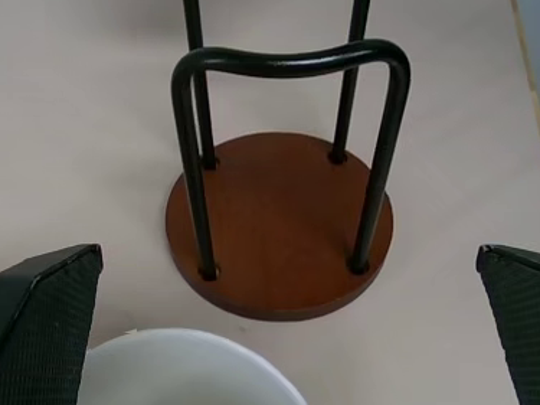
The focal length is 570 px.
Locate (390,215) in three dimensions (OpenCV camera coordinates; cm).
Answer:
(5.5, 0.6, 26.4)

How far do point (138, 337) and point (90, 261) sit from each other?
0.180 ft

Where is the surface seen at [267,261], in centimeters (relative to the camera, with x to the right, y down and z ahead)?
(-0.2, 2.6, 24.7)

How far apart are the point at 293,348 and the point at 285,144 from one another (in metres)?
0.106

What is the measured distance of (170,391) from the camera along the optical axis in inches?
6.32

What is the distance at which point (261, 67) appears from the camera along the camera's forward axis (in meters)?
0.149

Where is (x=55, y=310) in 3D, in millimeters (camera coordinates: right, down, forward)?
(-31, 16, 79)

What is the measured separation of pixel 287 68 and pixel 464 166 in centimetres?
17.4

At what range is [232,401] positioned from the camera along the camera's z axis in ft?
0.522

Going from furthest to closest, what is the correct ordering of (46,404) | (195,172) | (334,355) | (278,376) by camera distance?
(334,355), (195,172), (278,376), (46,404)

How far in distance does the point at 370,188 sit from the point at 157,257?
0.106 meters

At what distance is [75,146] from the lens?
0.298 m

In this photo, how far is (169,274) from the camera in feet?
0.824

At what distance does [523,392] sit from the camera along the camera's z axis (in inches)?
3.64

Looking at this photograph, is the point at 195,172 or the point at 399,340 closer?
the point at 195,172

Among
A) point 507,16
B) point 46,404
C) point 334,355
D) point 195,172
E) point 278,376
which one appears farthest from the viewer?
point 507,16

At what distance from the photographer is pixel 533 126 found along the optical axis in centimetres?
31.4

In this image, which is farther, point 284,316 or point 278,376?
point 284,316

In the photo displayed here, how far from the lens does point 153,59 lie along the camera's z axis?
0.340 meters

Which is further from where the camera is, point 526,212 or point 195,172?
point 526,212

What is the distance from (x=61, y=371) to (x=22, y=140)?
0.251m

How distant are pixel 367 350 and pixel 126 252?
0.378ft

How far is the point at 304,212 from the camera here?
26.3 centimetres
